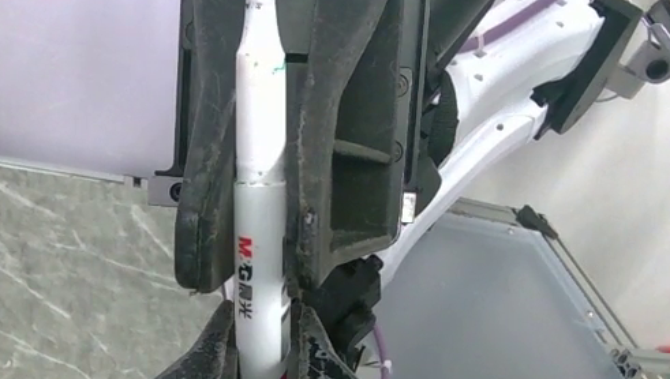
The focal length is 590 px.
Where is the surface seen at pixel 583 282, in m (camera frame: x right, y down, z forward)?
(0.361, 0.137, 0.870)

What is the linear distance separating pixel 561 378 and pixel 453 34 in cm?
54.6

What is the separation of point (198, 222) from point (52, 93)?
597 mm

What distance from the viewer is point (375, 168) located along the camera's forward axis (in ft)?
0.510

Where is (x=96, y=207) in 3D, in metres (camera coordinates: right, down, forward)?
(-0.244, 0.019, 0.588)

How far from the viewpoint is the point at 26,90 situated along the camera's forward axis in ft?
1.968

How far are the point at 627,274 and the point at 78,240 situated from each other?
4.261 ft

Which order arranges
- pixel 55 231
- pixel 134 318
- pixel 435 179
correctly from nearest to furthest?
pixel 435 179
pixel 134 318
pixel 55 231

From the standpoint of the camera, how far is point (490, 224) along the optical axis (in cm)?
90.3

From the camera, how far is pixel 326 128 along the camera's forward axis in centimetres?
10.5

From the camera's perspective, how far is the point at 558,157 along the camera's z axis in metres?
1.120

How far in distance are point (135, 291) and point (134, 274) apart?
2.1 centimetres

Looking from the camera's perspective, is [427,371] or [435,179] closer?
[435,179]

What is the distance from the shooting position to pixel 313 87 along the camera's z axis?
0.366ft

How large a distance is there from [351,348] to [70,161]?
0.415 metres

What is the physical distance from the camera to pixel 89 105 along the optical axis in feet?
2.057

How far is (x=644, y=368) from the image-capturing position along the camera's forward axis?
737mm

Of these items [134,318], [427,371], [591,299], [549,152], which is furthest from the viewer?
[549,152]

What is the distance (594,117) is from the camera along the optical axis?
3.622ft

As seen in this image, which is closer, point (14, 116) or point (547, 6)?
point (547, 6)

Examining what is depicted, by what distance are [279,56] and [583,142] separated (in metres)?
1.142

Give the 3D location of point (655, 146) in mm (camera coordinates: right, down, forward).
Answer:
(633, -82, 1214)

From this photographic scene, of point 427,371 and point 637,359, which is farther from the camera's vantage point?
point 637,359
